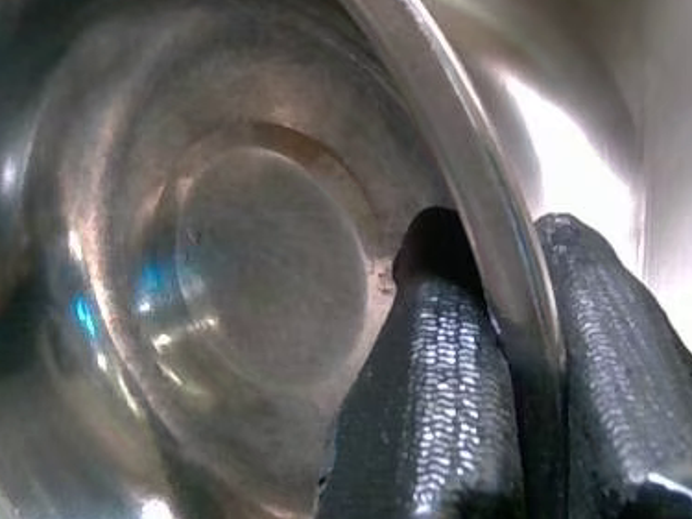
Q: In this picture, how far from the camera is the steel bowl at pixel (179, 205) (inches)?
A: That's 5.8 in.
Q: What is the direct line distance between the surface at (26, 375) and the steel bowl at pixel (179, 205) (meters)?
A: roughly 0.047 m
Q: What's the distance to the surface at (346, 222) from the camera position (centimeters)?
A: Its depth is about 12.8 cm.
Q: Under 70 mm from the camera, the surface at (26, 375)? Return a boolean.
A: false
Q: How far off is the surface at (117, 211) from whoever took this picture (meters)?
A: It's 0.154 m away.
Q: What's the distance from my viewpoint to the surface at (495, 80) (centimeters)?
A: It's about 37.3 cm away.
